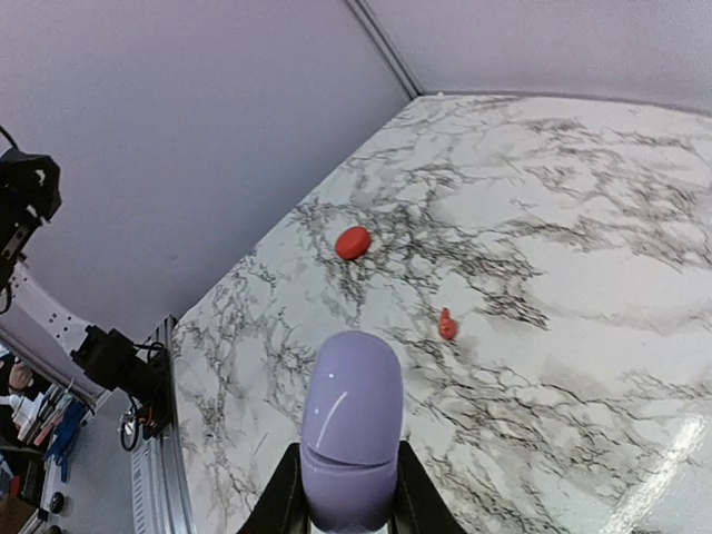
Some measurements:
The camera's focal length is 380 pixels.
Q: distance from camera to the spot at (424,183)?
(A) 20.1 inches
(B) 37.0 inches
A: A
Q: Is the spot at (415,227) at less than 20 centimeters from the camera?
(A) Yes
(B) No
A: B
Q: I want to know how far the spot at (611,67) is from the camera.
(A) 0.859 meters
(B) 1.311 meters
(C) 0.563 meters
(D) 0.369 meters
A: D
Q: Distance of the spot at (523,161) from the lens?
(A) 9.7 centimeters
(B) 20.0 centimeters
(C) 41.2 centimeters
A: C
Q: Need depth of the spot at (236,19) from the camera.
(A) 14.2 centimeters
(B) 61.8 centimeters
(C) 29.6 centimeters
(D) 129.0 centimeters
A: B
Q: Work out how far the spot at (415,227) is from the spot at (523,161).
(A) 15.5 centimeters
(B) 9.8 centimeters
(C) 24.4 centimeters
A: A
